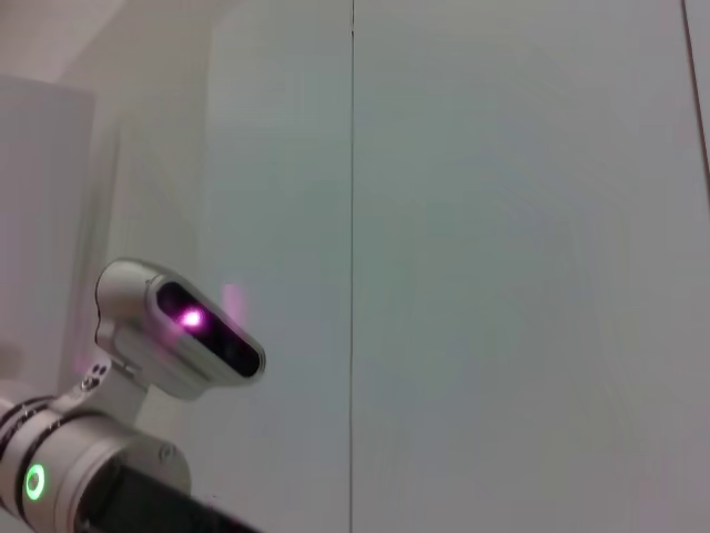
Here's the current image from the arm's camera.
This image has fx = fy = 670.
1. Are the camera and the spot at pixel (445, 207) separated by more than 40 cm?
Yes
2. Which is more close to camera, the spot at pixel (132, 153) or the spot at pixel (549, 362)?
The spot at pixel (549, 362)
3. How much more depth does the spot at pixel (170, 136) have than the spot at pixel (362, 320), in centimetres?
Approximately 39.8 cm
4. Which sits in front relative to the camera, the spot at pixel (111, 202) or the spot at pixel (176, 177)?
The spot at pixel (176, 177)
